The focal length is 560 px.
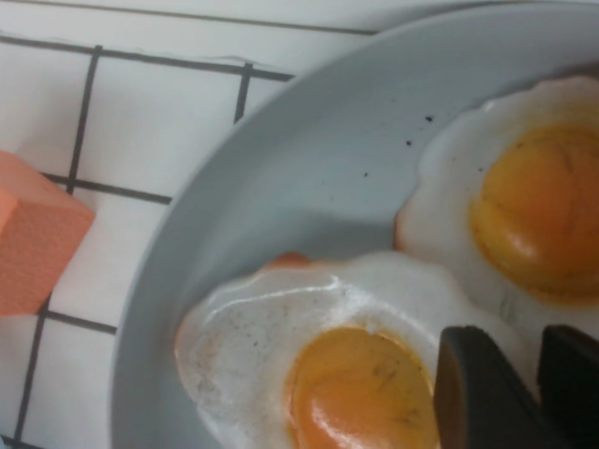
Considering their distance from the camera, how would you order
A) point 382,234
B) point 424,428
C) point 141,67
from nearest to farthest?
1. point 424,428
2. point 382,234
3. point 141,67

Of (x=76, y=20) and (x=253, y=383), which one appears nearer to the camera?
(x=253, y=383)

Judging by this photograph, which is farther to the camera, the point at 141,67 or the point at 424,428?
the point at 141,67

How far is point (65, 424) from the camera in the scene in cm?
16.7

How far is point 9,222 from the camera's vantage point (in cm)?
13.7

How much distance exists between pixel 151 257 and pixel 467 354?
8.1 centimetres

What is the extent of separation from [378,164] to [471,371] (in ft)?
0.219

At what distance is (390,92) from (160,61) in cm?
7.2

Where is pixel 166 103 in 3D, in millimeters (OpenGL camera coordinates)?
(-40, 36, -169)

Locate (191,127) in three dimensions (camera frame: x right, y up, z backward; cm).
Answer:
(-3.2, 2.8, -16.5)

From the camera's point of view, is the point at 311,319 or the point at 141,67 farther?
the point at 141,67

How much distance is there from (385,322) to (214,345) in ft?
0.143

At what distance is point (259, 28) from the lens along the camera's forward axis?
163 millimetres

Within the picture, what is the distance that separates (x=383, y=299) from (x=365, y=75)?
0.055m

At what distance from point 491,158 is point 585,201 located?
2.2 cm

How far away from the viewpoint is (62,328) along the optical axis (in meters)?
0.170

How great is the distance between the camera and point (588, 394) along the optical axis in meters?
0.089

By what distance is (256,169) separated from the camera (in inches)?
5.90

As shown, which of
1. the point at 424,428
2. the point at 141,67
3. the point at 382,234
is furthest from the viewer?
the point at 141,67

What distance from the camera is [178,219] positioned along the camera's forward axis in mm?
145

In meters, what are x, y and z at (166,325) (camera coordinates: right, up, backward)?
(-0.036, -0.027, -0.150)

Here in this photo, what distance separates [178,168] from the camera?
0.541 feet

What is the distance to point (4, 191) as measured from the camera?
0.137 meters
